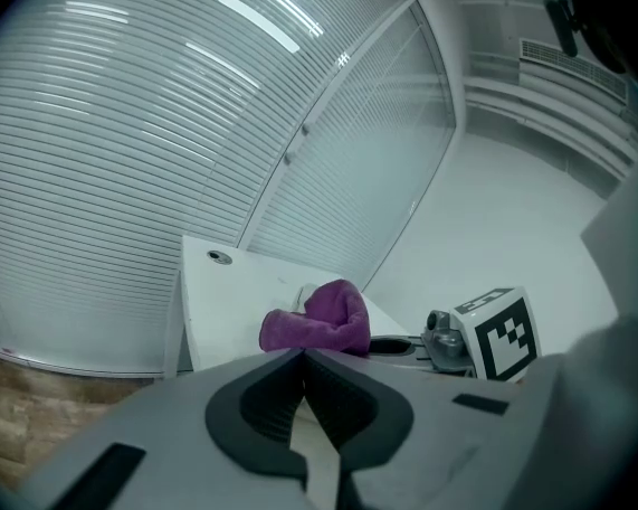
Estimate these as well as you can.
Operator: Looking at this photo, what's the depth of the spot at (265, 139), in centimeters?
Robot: Estimated at 42.2 cm.
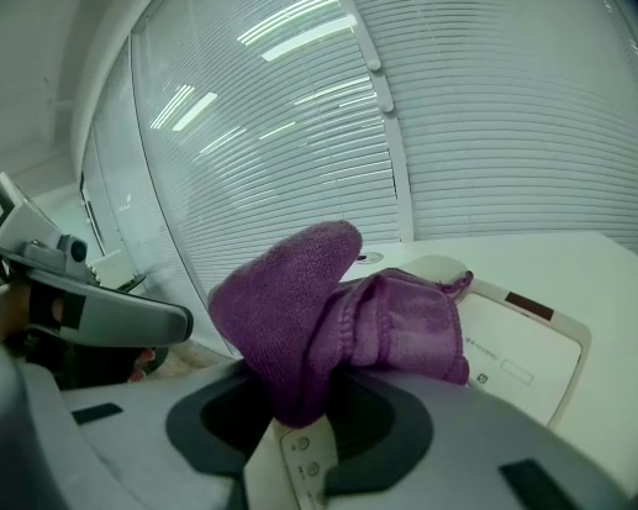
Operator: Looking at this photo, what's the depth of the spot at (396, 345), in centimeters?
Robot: Estimated at 8.2 cm.
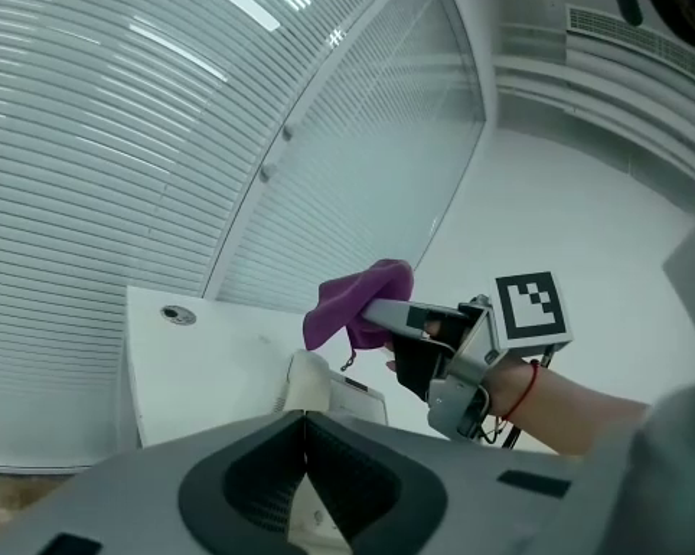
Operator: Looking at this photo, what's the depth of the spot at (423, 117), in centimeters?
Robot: Estimated at 81.8 cm.
